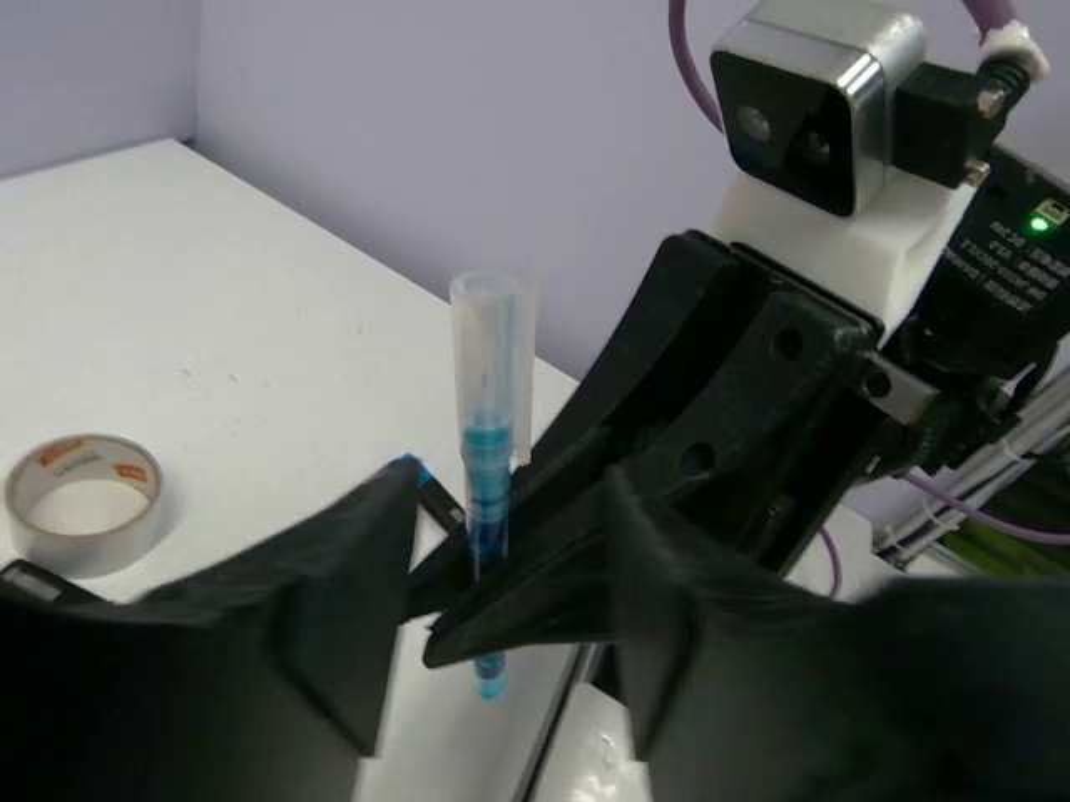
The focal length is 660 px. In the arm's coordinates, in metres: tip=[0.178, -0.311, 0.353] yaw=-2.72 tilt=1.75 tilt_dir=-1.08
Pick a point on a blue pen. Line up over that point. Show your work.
Blue pen: pixel (492, 304)
Going straight down, the gripper lands at: (474, 544)
Offset right in the picture ≈ -0.019 m, after correcting for the viewing angle (in raw pixels, the point is right of the landing spot)
Offset up in the picture ≈ -0.009 m, after correcting for the viewing angle (in raw pixels, the point is above the landing spot)
Picture right, in the arm's axes = (cos(yaw), sin(yaw)) = (cos(-2.72), sin(-2.72)) = (-0.912, -0.409)
Picture up, in the arm's axes = (-sin(yaw), cos(yaw)) = (0.409, -0.912)
Move = offset right × picture right + offset up × picture up = -0.019 × (-0.912, -0.409) + (-0.009) × (0.409, -0.912) = (0.014, 0.016) m
Target = tip + move = (0.178, -0.311) + (0.014, 0.016) = (0.192, -0.295) m
Distance to move = √(0.014² + 0.016²) = 0.021 m
Lined up to begin with (within 0.02 m)? 0.021 ≥ 0.02, so no
